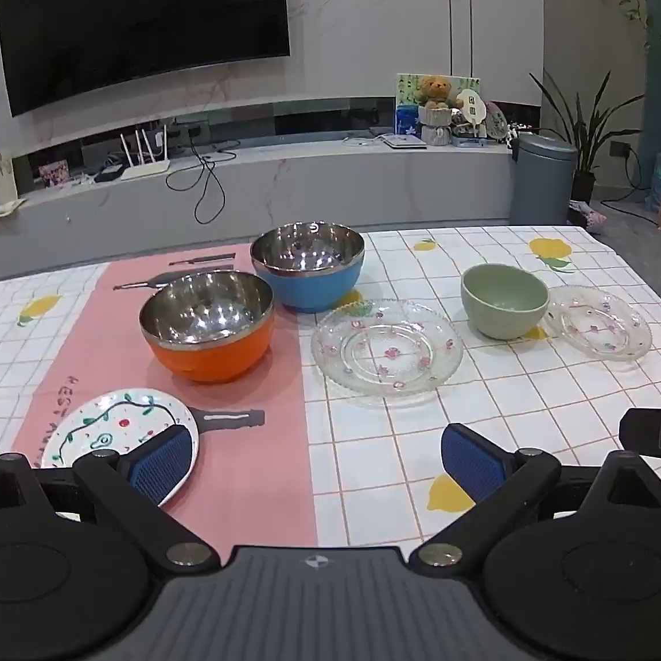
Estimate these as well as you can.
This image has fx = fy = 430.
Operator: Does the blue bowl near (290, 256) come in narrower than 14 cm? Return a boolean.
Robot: true
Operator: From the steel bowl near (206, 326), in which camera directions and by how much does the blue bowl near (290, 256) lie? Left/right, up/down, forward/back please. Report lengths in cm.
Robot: right: 7.8 cm; up: 8.3 cm; forward: 8.6 cm
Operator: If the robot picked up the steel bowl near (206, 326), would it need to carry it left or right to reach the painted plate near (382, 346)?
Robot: right
